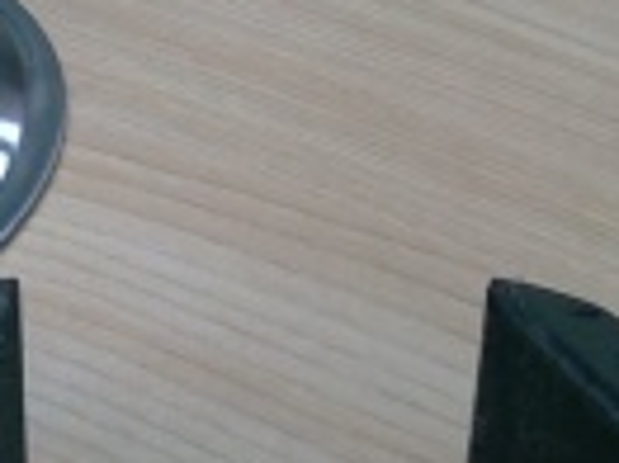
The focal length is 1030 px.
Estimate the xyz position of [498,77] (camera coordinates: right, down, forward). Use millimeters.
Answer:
(45, -37, 265)

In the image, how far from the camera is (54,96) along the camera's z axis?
243 mm

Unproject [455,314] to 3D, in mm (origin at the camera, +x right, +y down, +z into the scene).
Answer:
(29, 17, 215)

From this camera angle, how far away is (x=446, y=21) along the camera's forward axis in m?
0.28

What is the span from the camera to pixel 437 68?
10.47 inches

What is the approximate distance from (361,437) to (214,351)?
3.3 cm

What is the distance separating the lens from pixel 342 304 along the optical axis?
214 mm

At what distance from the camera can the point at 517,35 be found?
0.909 feet

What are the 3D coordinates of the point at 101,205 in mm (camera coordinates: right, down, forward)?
(-47, -6, 226)

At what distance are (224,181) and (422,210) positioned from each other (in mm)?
44

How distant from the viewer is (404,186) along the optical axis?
23.8 cm

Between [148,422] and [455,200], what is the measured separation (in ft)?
0.29

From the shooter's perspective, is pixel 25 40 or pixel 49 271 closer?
pixel 49 271

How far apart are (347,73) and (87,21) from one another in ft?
0.23

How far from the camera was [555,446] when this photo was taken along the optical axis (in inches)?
3.60

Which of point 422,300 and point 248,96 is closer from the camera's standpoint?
point 422,300

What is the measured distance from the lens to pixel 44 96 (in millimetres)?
242

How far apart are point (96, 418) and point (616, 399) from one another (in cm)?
12.6

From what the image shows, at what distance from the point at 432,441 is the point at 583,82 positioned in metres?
0.11

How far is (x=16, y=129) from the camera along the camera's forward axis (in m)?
0.23
